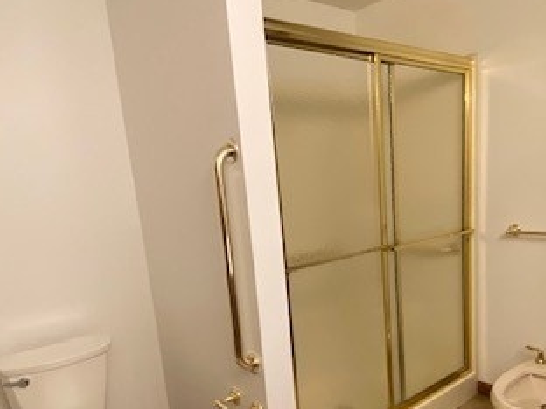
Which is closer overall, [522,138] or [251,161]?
[251,161]

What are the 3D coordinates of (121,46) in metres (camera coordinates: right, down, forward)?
(-0.61, -0.63, 2.03)

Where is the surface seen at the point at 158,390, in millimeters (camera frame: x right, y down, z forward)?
(-566, 953, 2165)

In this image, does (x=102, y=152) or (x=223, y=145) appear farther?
(x=102, y=152)

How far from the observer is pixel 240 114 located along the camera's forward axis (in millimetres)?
1369

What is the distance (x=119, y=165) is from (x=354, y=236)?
1.10 m

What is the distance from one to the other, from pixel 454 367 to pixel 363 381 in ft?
2.37

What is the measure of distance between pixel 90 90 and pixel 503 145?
1947 millimetres

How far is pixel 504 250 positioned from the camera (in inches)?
86.4

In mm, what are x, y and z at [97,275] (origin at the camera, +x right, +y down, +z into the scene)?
(-773, 340, 2044)

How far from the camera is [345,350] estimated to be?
190 centimetres

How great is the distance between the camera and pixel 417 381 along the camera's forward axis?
2.13m

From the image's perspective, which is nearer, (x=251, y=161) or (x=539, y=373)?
(x=251, y=161)

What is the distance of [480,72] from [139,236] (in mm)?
1885

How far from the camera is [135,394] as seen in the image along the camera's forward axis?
210cm

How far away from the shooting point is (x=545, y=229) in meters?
2.02

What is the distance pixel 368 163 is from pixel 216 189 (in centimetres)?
78

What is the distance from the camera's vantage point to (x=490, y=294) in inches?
88.9

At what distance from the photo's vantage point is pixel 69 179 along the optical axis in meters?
2.01

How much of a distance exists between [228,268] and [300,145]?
598mm

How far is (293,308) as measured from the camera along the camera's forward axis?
1.71m
